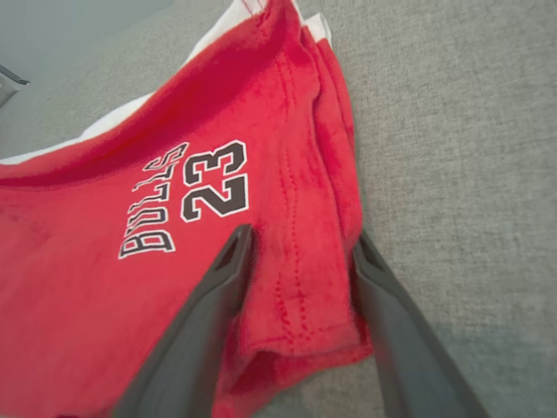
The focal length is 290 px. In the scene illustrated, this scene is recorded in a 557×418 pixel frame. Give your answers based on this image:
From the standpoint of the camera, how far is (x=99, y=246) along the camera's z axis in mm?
133

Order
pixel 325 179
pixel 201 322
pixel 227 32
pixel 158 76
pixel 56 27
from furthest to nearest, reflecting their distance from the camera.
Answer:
1. pixel 56 27
2. pixel 158 76
3. pixel 227 32
4. pixel 325 179
5. pixel 201 322

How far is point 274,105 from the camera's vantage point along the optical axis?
129 millimetres

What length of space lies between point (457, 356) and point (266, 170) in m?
0.085

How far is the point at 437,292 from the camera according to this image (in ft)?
0.277

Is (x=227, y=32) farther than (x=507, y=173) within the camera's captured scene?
Yes

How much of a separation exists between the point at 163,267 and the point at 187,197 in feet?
0.103

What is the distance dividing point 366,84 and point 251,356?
11.3 cm

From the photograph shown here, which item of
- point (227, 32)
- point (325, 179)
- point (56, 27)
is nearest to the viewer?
point (325, 179)

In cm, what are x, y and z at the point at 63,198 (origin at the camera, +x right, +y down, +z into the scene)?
(-12.0, -0.6, 16.1)

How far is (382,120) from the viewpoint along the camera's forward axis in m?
0.112

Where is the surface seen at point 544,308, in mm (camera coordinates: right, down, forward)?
(72, 27, 73)

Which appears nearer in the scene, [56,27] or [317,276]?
[317,276]

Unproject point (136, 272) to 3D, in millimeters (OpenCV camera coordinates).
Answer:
(-57, 26, 118)

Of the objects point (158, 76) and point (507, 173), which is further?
point (158, 76)

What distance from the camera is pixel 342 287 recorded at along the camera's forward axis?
8.0 centimetres

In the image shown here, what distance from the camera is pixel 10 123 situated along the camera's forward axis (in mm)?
302

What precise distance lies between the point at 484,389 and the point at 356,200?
0.063 metres

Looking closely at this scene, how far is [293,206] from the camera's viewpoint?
9.4 centimetres

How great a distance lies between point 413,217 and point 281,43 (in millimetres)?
96

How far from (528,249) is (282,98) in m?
0.105

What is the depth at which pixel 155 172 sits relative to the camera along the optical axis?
0.144 m

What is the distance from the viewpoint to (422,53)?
0.116 m
